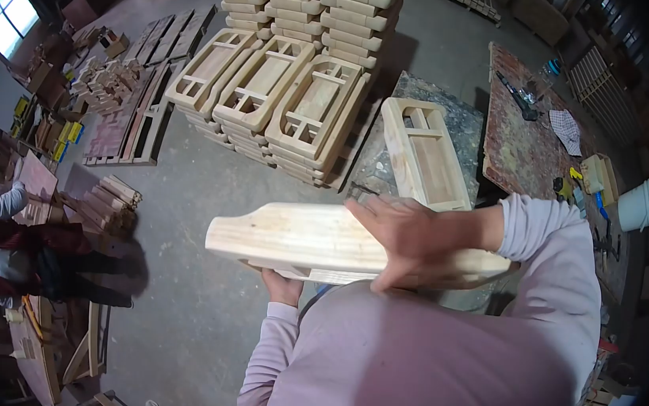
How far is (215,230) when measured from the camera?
39.5 cm

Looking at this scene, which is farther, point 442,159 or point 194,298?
point 194,298

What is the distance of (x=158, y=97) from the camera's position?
1.487 m

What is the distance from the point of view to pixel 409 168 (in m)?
0.702

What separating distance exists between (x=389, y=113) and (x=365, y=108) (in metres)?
0.746

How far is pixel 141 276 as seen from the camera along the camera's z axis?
48.68 inches

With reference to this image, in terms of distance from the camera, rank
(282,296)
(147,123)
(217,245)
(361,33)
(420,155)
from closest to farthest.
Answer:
(217,245) → (282,296) → (420,155) → (361,33) → (147,123)

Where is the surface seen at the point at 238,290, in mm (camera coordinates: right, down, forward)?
(-483, 499, 1267)

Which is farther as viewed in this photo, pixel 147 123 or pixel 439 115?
pixel 147 123

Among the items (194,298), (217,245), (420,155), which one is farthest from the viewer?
(194,298)

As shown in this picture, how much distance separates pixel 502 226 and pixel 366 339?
0.211m

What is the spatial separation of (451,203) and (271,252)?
2.020ft

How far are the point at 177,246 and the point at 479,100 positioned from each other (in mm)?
2565

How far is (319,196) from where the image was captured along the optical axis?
1.422 m

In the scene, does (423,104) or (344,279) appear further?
(423,104)

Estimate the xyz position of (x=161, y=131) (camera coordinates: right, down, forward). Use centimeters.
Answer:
(-118.6, -52.1, 143.2)

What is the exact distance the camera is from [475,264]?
0.953ft

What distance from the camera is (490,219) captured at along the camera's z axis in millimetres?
238

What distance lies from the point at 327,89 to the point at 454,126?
57.5cm

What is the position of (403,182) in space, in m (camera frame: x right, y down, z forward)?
(0.247, -0.063, 0.738)

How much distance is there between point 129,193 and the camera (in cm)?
131.9

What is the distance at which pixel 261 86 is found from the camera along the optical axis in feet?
3.082

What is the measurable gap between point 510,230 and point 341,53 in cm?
107.4
